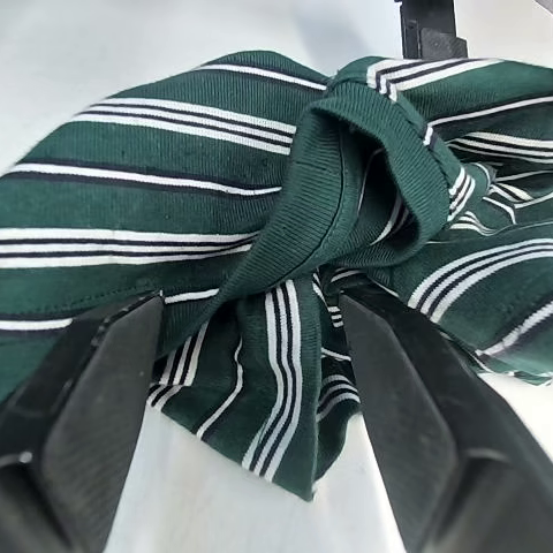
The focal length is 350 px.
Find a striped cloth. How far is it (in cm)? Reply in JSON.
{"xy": [249, 184], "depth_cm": 11.3}
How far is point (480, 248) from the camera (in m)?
0.10
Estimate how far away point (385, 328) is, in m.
0.07
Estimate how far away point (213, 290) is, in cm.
10.9
